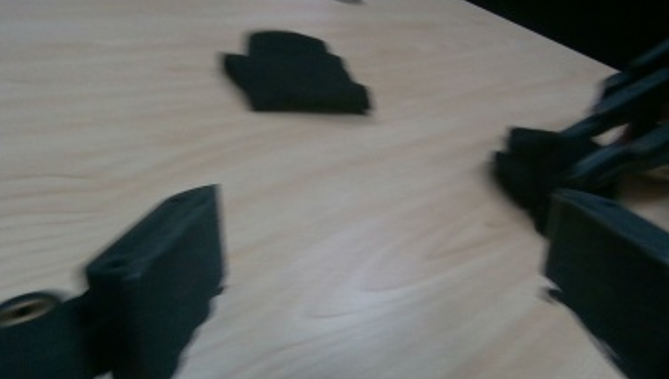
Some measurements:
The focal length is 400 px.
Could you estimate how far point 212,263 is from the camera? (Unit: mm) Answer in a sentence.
The distance between the lens and point 212,263 is 88 mm.

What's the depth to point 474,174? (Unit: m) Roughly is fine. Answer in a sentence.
The distance from the camera to point 474,174 is 0.26 m.

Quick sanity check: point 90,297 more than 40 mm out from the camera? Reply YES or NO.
YES

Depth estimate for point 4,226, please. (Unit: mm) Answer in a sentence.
Point 4,226 lies at roughly 168 mm from the camera.

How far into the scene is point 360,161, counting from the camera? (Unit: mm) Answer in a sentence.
From the lens, point 360,161 is about 247 mm away.

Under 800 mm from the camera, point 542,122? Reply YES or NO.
YES

